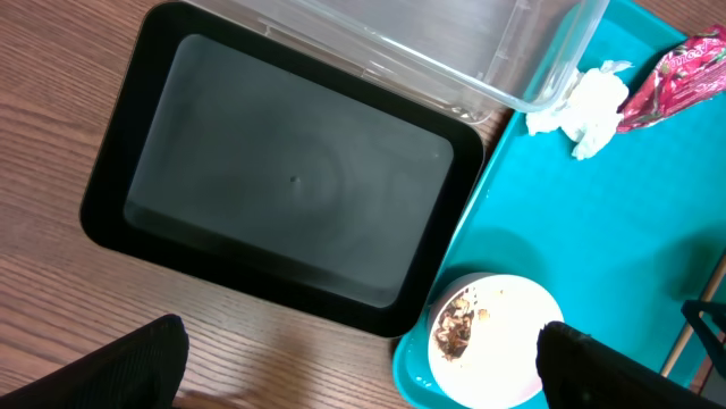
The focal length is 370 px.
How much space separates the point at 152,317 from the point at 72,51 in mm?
225

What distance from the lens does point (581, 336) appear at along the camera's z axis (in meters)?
0.081

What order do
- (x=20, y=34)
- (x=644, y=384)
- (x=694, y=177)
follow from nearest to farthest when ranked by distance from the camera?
1. (x=644, y=384)
2. (x=20, y=34)
3. (x=694, y=177)

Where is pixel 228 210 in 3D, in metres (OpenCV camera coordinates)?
(-0.116, 0.004, 0.314)

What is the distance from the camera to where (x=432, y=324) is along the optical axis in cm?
31.4

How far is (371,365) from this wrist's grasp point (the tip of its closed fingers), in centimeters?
27.7

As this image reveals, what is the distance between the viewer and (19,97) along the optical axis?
11.27 inches

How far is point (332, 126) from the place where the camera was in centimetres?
31.5

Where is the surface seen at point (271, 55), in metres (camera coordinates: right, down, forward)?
(-0.075, -0.122, 0.296)

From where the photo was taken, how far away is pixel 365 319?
0.329m

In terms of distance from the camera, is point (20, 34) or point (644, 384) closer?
point (644, 384)

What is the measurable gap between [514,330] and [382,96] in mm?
243

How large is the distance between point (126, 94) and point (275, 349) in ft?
0.788

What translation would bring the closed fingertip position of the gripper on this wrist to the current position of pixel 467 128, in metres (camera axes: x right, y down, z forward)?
(0.083, -0.095, 0.197)

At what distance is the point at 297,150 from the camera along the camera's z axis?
0.314 m

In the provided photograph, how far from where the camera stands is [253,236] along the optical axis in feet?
1.047

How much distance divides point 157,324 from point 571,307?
383 millimetres

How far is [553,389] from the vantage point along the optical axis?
0.089 m

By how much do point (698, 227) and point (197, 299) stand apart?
49.0 cm

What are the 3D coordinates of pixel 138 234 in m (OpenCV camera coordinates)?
(-0.189, 0.024, 0.306)

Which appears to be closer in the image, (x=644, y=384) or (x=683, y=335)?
(x=644, y=384)

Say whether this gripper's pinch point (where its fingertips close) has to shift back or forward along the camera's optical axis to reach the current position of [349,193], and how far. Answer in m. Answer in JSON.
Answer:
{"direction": "forward", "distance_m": 0.228}

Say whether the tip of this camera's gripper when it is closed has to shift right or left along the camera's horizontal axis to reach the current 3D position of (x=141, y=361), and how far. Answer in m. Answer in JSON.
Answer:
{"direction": "left", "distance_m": 0.046}

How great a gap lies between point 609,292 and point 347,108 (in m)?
0.315

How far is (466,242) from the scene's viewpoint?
0.342 m

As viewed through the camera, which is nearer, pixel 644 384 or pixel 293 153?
pixel 644 384

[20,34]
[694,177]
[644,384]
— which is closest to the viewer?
[644,384]
